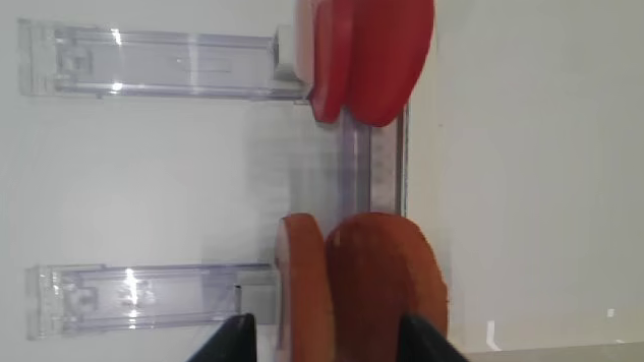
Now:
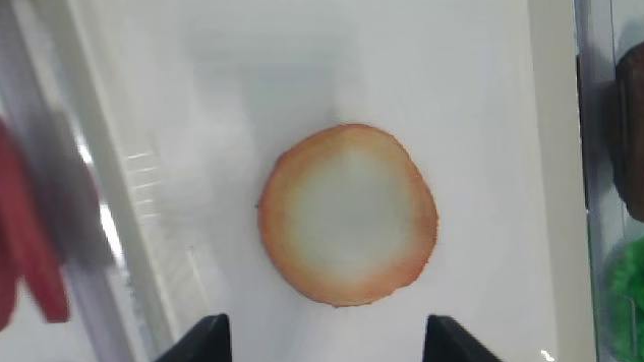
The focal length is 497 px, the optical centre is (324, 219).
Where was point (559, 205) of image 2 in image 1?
out of view
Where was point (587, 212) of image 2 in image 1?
out of view
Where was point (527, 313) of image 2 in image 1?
out of view
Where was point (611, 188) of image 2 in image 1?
out of view
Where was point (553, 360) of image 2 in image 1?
out of view
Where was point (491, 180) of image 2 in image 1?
out of view
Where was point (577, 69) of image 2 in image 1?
out of view
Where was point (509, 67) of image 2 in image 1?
out of view
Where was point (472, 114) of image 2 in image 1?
out of view
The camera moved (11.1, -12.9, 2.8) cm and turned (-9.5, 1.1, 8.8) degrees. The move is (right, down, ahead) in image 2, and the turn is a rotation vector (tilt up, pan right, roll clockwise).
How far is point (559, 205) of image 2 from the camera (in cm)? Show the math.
Match in image 1: out of view, so can't triangulate
Estimated depth ≈ 29.8 cm
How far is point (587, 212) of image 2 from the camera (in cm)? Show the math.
Match in image 1: out of view, so can't triangulate
Estimated depth ≈ 30.2 cm
